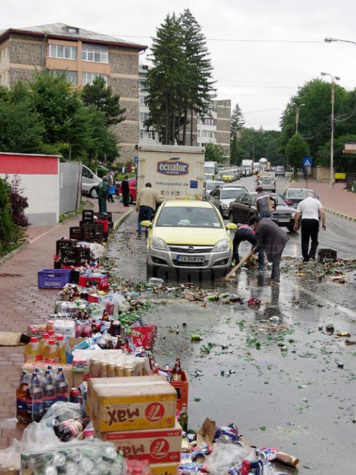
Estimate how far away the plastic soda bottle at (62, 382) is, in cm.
619.5
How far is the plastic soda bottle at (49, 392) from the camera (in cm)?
612.1
